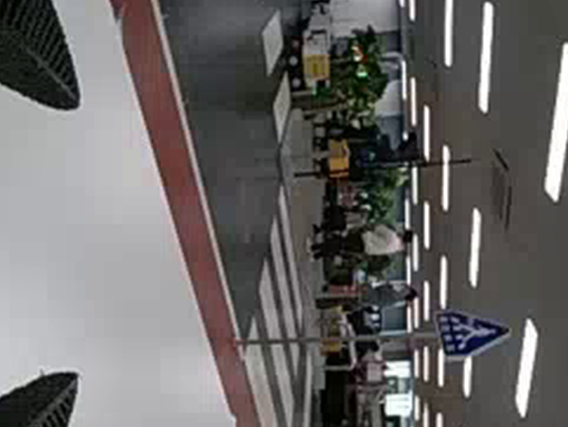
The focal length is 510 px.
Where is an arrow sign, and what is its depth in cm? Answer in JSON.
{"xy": [472, 333], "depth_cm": 359.8}
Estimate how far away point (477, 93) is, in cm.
644.9
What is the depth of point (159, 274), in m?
0.589
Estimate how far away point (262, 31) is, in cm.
634.6
